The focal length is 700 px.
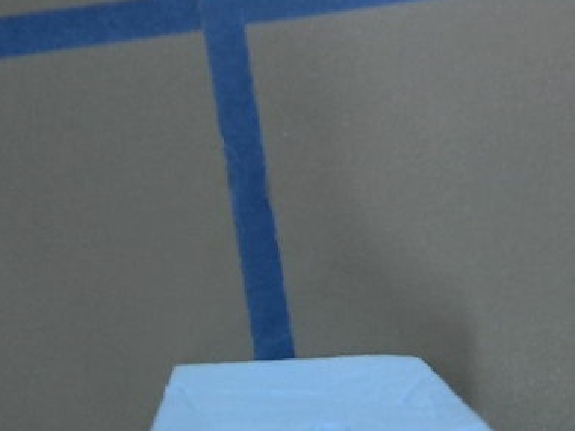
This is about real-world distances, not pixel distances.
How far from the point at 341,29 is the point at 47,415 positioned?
0.119 m

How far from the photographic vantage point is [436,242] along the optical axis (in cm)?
17.5

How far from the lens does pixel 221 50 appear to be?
0.559ft

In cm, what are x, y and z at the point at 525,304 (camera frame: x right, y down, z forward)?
(6.0, 2.3, 17.7)

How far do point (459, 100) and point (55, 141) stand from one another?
0.100 m

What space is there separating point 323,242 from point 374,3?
0.061m

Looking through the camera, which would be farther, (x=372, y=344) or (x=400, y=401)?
(x=372, y=344)

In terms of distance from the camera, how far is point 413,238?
17.5 centimetres

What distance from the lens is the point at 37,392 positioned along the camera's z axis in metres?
0.174

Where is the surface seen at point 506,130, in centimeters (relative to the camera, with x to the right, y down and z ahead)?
(5.5, -2.1, 17.4)

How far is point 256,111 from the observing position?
0.172 m

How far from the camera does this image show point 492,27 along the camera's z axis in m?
0.173

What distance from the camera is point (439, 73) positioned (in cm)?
17.3

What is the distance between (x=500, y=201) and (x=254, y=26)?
0.076 meters

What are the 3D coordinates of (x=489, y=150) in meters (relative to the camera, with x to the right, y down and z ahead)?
(0.051, -0.016, 0.174)

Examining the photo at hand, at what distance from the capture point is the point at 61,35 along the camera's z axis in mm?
169

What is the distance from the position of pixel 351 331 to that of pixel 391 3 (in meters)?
0.083

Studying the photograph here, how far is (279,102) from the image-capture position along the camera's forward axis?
0.563 feet

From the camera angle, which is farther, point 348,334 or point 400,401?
point 348,334
